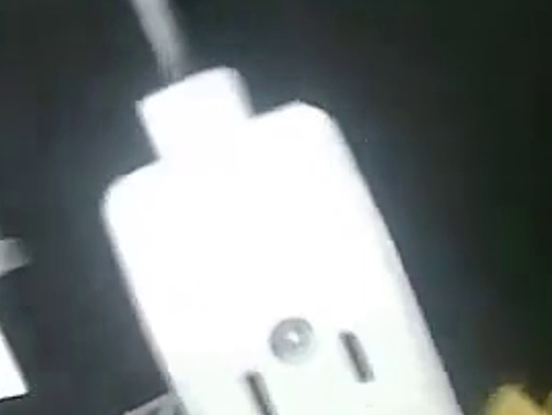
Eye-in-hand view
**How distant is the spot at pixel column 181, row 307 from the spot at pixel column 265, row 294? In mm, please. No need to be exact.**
About 11 mm

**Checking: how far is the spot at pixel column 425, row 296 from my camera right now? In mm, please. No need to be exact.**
About 128 mm

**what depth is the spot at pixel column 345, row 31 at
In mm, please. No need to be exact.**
About 123 mm

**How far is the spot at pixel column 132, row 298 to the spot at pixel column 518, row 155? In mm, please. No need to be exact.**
About 55 mm

